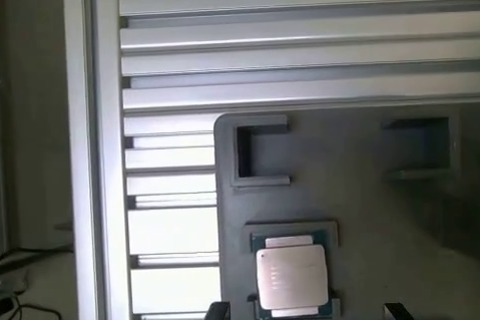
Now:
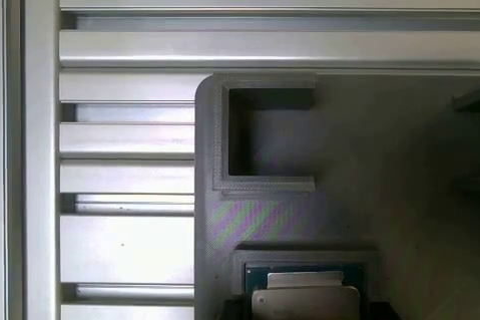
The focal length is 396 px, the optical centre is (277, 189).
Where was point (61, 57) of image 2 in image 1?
[124, 106]
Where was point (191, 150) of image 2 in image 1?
[213, 163]
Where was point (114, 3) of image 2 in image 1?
[157, 69]
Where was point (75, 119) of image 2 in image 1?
[135, 147]
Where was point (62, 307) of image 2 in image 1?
[131, 271]
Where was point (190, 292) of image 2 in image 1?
[216, 257]
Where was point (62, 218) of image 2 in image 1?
[129, 212]
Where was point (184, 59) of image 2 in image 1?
[205, 104]
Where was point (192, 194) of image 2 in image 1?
[215, 191]
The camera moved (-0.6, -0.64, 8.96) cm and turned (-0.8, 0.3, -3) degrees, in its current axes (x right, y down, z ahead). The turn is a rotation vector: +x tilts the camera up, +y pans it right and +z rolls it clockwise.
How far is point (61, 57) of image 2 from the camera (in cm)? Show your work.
Match in image 1: (124, 106)
Lens distortion: small
With the camera's turn undone = (124, 106) rotated by (0.8, -0.3, 3) degrees = (126, 92)
Disparity in x = 126 - 61 = 65 px
Pixels from centre = 126 - 277 = -151 px
Depth = (focal length * move right - pixels from centre * move ahead) / disparity = (396 * (-0.6) - (-151) * 8.96) / 65 = (-237.6 - (-1352.96)) / 65 = 1115.36 / 65 = 17.2 cm
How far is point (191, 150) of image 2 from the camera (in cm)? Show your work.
Match in image 1: (213, 163)
Lens distortion: small
With the camera's turn undone = (213, 163) rotated by (0.8, -0.3, 3) degrees = (212, 154)
Disparity in x = 212 - 191 = 21 px
Pixels from centre = 212 - 277 = -65 px
Depth = (focal length * move right - pixels from centre * move ahead) / disparity = (396 * (-0.6) - (-65) * 8.96) / 21 = (-237.6 - (-582.4)) / 21 = 344.8 / 21 = 16.4 cm
